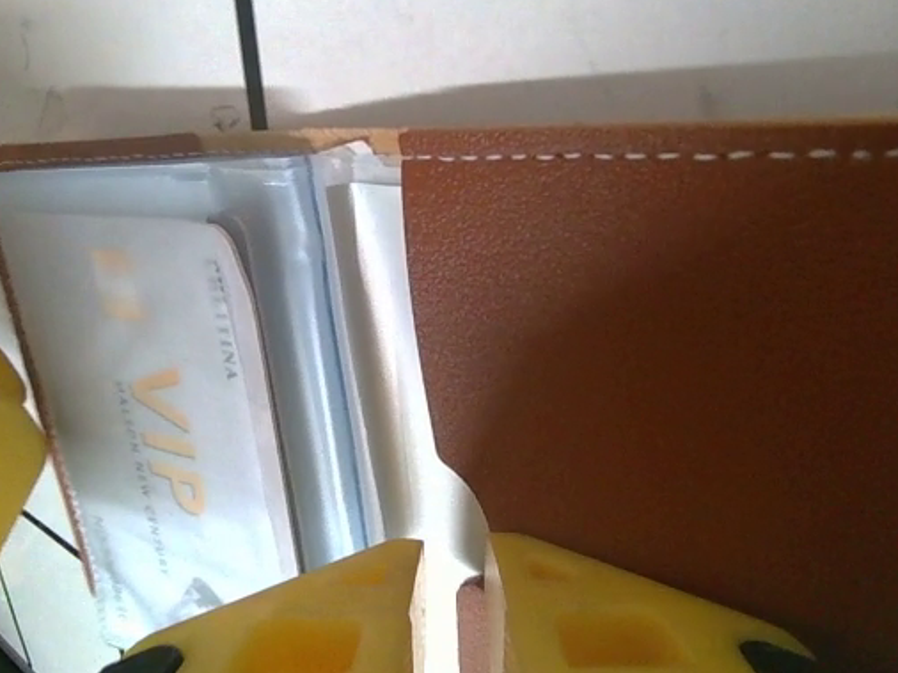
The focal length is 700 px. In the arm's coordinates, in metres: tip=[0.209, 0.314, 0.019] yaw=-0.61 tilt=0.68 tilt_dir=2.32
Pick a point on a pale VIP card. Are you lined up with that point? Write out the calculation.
Pale VIP card: at (135, 306)
Spot straight below the gripper: (469, 562)
Offset right in the picture ≈ -0.051 m
Offset up in the picture ≈ 0.031 m
Picture right, in the arm's axes = (cos(yaw), sin(yaw)) = (cos(-0.61), sin(-0.61)) = (0.820, -0.573)
Picture up, in the arm's axes = (-sin(yaw), cos(yaw)) = (0.573, 0.820)
Move = offset right × picture right + offset up × picture up = -0.051 × (0.820, -0.573) + 0.031 × (0.573, 0.820) = (-0.024, 0.055) m
Goal = tip + move = (0.209, 0.314) + (-0.024, 0.055) = (0.185, 0.369) m
Length of the move = √((-0.024)² + 0.055²) = 0.060 m
Lined up (within 0.02 m)? 0.060 ≥ 0.02, so no
